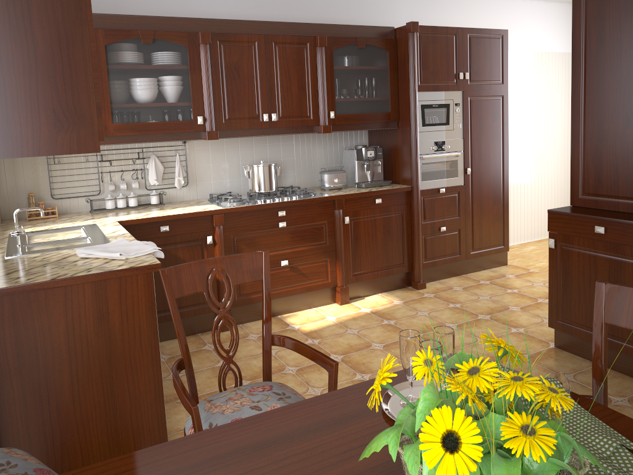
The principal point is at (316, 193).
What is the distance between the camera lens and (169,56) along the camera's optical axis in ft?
11.2

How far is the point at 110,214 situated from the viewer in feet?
11.4

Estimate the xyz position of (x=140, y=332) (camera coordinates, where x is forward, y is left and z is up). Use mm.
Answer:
(2132, 689, -541)

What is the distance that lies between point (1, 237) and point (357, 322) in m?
2.16

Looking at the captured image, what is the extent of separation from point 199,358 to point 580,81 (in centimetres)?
262

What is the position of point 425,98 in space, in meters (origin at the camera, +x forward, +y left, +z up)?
(4.24, -0.85, 0.74)

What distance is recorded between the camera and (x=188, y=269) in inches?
62.5

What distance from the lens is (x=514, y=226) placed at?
562 centimetres

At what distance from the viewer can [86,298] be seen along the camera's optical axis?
2.03 meters

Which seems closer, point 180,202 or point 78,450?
point 78,450

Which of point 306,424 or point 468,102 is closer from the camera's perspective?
point 306,424

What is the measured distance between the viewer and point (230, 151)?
13.6 ft

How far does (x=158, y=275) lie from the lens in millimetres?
3395

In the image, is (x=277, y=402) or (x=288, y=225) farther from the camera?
(x=288, y=225)

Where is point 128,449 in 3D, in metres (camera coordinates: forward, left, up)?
(2.15, 0.74, -1.01)

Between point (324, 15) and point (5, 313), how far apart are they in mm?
3324

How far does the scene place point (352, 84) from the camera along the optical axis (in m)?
4.06

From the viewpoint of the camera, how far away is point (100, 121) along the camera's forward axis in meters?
2.02

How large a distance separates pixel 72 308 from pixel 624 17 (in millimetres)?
2806

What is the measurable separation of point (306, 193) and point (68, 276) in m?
2.15

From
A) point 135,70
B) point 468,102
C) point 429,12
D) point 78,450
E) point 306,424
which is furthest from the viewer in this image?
point 429,12

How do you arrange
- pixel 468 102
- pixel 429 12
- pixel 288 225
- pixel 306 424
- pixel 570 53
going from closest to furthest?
pixel 306 424 < pixel 288 225 < pixel 468 102 < pixel 429 12 < pixel 570 53

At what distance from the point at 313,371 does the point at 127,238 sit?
1203 mm
